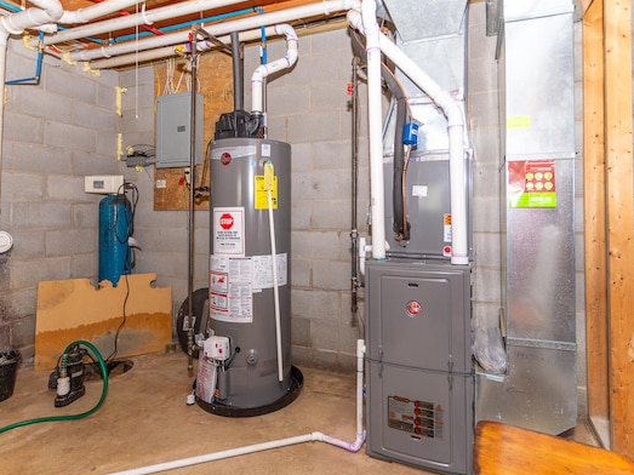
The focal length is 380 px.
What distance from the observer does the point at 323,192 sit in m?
2.63

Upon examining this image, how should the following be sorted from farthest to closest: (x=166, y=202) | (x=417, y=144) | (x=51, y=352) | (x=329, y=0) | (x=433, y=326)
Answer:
(x=166, y=202), (x=51, y=352), (x=329, y=0), (x=417, y=144), (x=433, y=326)

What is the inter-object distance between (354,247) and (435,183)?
73 centimetres

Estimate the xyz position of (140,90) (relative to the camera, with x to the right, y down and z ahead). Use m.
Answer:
(-1.52, -1.27, 3.27)

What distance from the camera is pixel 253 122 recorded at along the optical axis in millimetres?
2194

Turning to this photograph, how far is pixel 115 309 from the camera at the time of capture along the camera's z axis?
2888mm

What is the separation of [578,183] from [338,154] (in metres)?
1.41

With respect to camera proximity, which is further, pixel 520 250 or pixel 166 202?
pixel 166 202

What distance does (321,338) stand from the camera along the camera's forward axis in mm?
2661

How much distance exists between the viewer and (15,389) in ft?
7.69

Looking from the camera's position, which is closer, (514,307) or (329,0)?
(514,307)

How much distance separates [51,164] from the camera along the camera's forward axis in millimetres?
2870

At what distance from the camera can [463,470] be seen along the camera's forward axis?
1.55 m

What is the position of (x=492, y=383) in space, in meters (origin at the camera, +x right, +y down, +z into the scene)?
(0.79, 0.66, 1.68)

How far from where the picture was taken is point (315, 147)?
8.68 ft

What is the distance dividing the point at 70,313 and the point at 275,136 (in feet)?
6.39

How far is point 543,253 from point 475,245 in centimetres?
54

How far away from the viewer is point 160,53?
2.86 metres

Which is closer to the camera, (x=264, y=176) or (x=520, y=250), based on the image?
(x=520, y=250)

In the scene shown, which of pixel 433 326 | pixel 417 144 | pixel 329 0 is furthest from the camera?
pixel 329 0

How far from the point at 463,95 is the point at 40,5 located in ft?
7.87

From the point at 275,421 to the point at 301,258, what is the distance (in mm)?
1098

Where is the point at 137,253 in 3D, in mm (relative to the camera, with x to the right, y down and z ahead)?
(-1552, 142, 3287)
